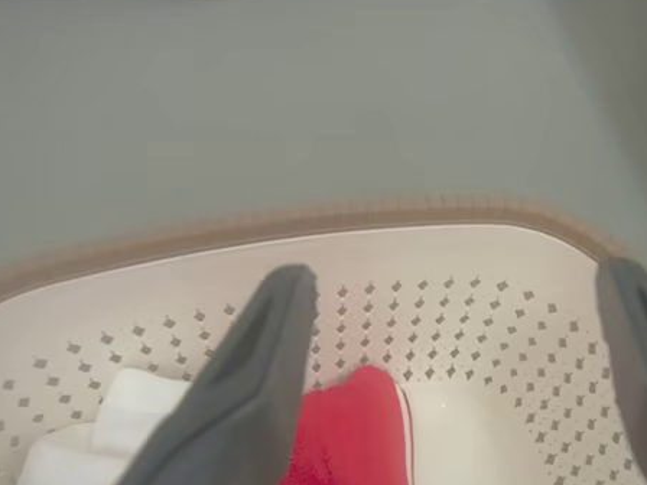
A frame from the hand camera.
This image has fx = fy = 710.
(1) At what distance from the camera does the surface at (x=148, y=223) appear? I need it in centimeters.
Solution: 49.1 centimetres
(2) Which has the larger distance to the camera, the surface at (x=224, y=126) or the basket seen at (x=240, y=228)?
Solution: the surface at (x=224, y=126)
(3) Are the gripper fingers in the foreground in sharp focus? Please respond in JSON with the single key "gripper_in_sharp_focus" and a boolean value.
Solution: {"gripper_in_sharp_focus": false}
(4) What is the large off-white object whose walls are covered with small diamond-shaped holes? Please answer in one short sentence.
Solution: It is a perforated basket.
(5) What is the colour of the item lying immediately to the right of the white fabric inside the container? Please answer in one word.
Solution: Red
